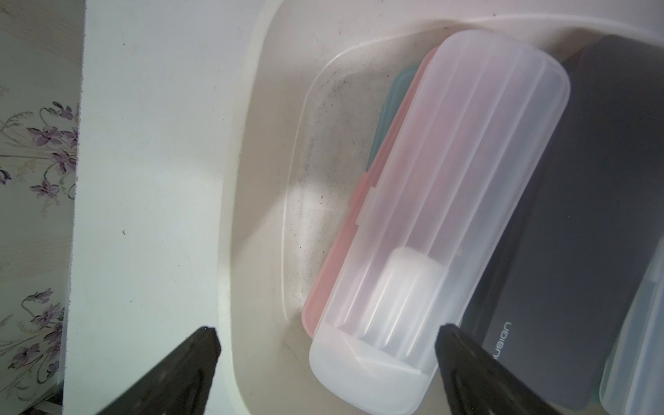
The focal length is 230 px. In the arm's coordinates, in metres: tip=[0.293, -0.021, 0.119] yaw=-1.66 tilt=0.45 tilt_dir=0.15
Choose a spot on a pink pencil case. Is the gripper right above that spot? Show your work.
Pink pencil case: pixel (316, 300)
Spot straight below the gripper: (338, 288)
Gap right in the picture: about -0.015 m
Gap up in the picture: about -0.012 m
Picture right, in the arm's axes = (cos(yaw), sin(yaw)) = (cos(-1.66), sin(-1.66)) = (-0.089, -0.996)
Picture up, in the arm's axes = (-sin(yaw), cos(yaw)) = (0.996, -0.089)
Move = gap right * picture right + gap up * picture up = -0.015 * (-0.089, -0.996) + (-0.012) * (0.996, -0.089) = (-0.011, 0.016) m
Target = tip + move = (0.293, -0.021) + (-0.011, 0.016) = (0.282, -0.005) m
Length of the move = sqrt((-0.011)^2 + 0.016^2) = 0.019 m
Lined up (within 0.02 m)? 0.019 < 0.02, so yes
